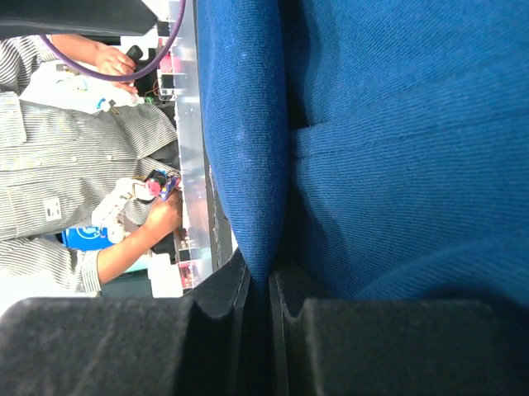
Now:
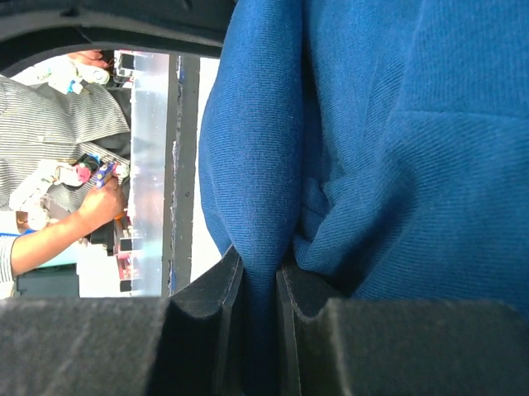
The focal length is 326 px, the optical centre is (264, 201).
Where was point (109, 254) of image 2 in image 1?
[172, 263]
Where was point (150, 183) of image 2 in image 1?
[197, 193]
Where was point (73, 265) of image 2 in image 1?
[145, 272]
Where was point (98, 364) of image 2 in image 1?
on the gripper
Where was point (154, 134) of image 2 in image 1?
[194, 142]
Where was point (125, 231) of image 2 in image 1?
[182, 242]
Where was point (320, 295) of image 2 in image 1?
on the gripper
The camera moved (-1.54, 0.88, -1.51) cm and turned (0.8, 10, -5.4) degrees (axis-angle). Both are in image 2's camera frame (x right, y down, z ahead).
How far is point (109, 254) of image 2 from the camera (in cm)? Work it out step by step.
Same point in image 1: (172, 263)
Lens distortion: small
Without the rotation = (172, 263) rotated by (-0.8, -10, 5.4) degrees = (100, 260)
Shift in x = 100 - 109 = -9 px, too small to triangulate
Estimated depth ~ 101.5 cm
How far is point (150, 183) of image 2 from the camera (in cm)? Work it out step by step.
Same point in image 1: (197, 193)
Lens distortion: small
Without the rotation = (197, 193) rotated by (-0.8, -10, 5.4) degrees = (136, 188)
Shift in x = 136 - 150 = -14 px
Pixels from centre = 136 - 264 = -128 px
Depth = (focal length * move right - pixels from centre * move ahead) / shift = (326 * (-1.54) - (-128) * (-1.51)) / (-14) = (-502.04 - 193.28) / (-14) = -695.32 / (-14) = 49.7 cm
